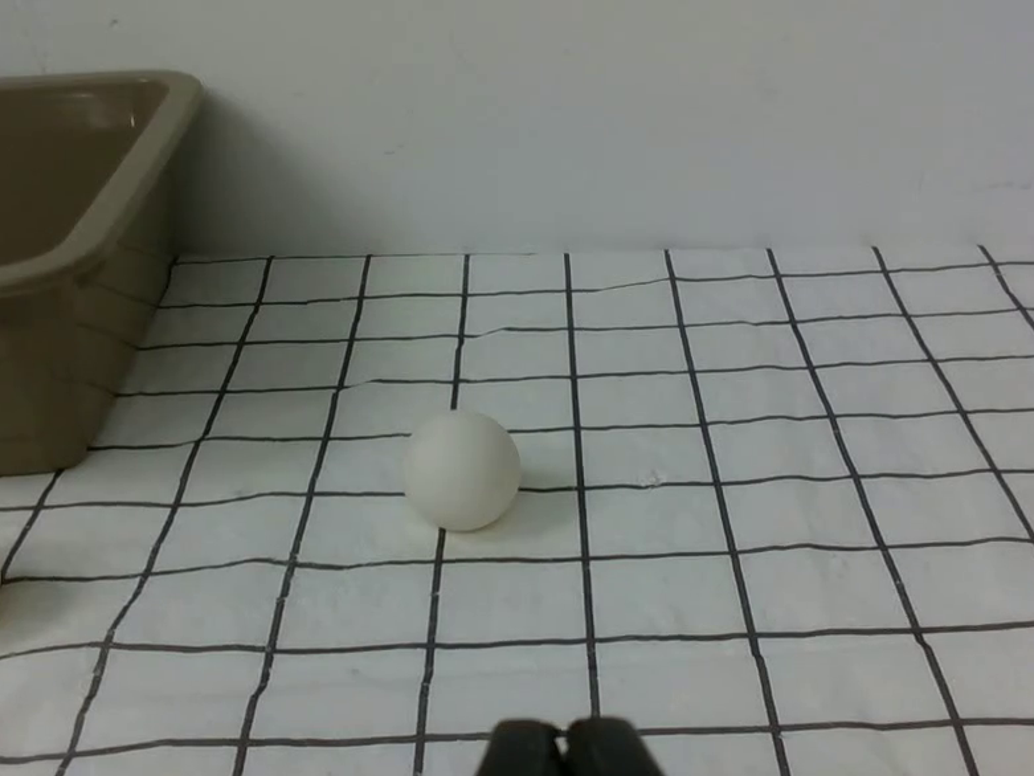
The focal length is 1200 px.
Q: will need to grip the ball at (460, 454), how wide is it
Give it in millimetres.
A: 38
